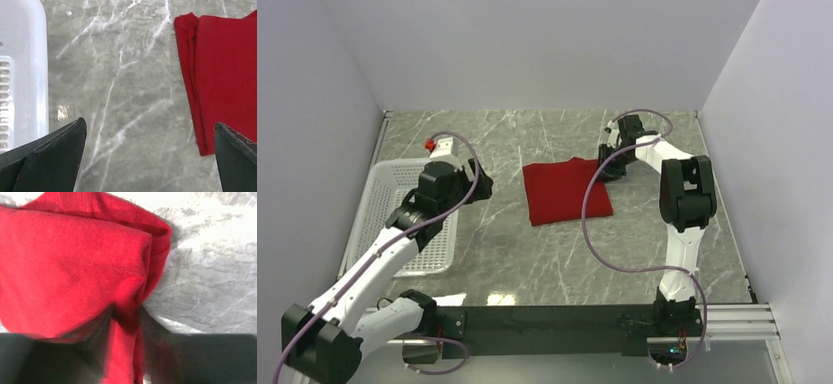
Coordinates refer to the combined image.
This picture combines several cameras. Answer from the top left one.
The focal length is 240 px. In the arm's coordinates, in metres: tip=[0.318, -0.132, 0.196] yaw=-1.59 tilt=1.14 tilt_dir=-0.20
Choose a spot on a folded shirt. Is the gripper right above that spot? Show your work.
Folded shirt: at (253, 90)
Spot straight below the gripper: (104, 140)
Offset right in the picture ~ 0.233 m
Offset up in the picture ~ 0.088 m
Picture right, in the arm's axes = (cos(yaw), sin(yaw)) = (cos(-1.59), sin(-1.59)) = (-0.019, -1.000)
Picture up, in the arm's axes = (-sin(yaw), cos(yaw)) = (1.000, -0.019)
Move = offset right * picture right + offset up * picture up = 0.233 * (-0.019, -1.000) + 0.088 * (1.000, -0.019) = (0.084, -0.235) m
New position = tip + move = (0.318, -0.132) + (0.084, -0.235) = (0.402, -0.367) m
Distance to move = sqrt(0.084**2 + (-0.235)**2) = 0.250 m
Lined up (within 0.02 m)? 0.250 >= 0.02, so no
